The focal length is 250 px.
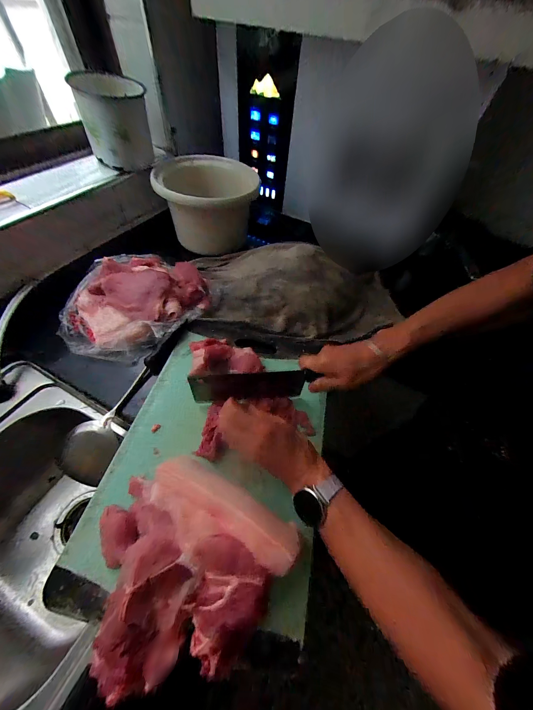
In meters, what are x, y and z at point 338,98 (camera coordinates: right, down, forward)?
(0.149, -0.534, 0.510)

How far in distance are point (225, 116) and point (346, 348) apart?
768mm

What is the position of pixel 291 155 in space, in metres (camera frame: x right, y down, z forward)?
(0.065, -0.518, 0.635)

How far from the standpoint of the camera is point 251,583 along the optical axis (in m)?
0.236

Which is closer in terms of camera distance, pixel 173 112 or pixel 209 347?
pixel 209 347

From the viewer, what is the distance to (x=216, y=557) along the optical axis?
0.246 metres

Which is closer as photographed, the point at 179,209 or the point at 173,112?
the point at 179,209

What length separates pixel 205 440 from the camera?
0.365m

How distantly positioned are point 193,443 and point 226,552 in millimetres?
170

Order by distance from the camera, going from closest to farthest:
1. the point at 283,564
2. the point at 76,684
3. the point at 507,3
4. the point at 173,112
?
the point at 283,564
the point at 76,684
the point at 507,3
the point at 173,112

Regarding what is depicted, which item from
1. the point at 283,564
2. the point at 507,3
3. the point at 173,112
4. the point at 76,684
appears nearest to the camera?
the point at 283,564

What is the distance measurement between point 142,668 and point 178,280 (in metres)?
0.543

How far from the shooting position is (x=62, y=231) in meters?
0.498

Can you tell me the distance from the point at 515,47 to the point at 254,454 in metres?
0.826

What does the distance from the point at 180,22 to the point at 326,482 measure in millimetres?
826

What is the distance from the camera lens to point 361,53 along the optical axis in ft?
1.402

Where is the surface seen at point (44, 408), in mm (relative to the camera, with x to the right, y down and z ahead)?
(-395, 95, 436)

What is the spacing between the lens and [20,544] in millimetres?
452

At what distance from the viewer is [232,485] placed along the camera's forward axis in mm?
299

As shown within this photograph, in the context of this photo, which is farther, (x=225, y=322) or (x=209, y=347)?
(x=225, y=322)

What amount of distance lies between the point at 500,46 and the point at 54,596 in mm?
1054

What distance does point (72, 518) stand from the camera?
485 millimetres

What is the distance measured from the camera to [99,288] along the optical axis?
0.481m
